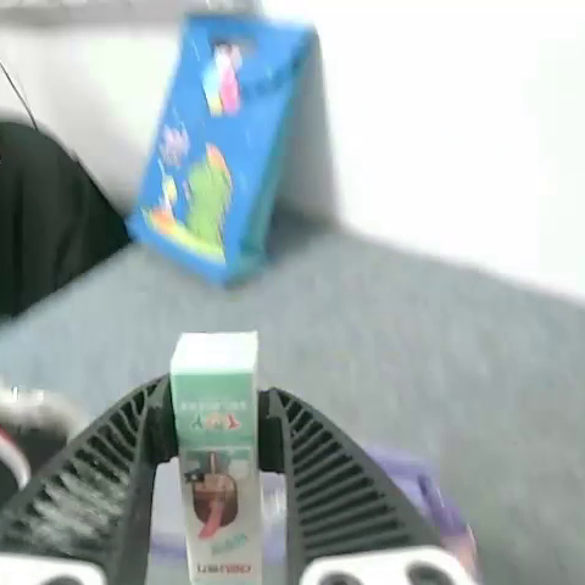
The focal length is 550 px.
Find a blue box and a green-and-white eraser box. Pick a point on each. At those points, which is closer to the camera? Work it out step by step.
Blue box: at (219, 145), depth: about 60.6 cm
Green-and-white eraser box: at (212, 410), depth: about 11.6 cm
Compare the depths: 11.6 < 60.6
Closer: green-and-white eraser box
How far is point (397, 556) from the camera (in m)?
0.074
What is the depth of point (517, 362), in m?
0.441
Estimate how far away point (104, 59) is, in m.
0.861
